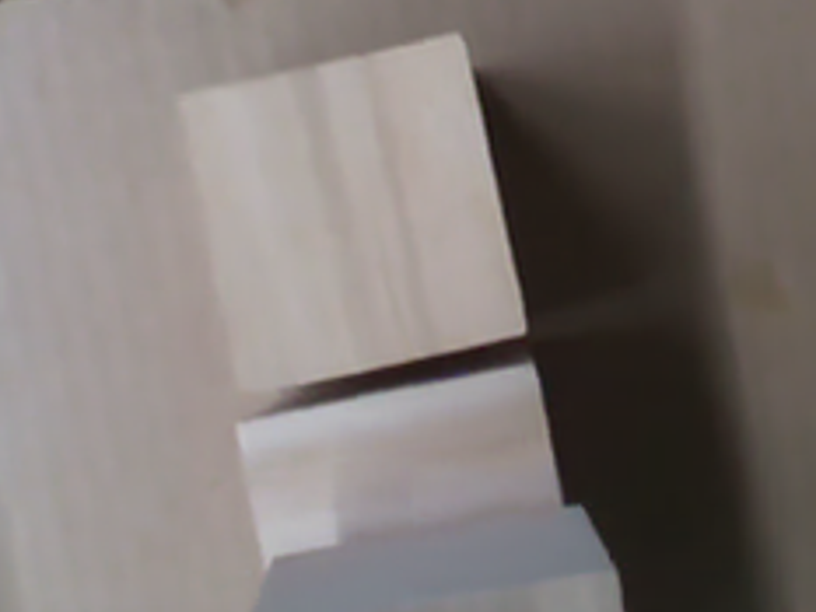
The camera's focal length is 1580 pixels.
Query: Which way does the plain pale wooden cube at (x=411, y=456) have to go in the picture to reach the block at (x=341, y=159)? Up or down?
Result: up
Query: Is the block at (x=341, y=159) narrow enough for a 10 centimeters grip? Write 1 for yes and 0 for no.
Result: 1
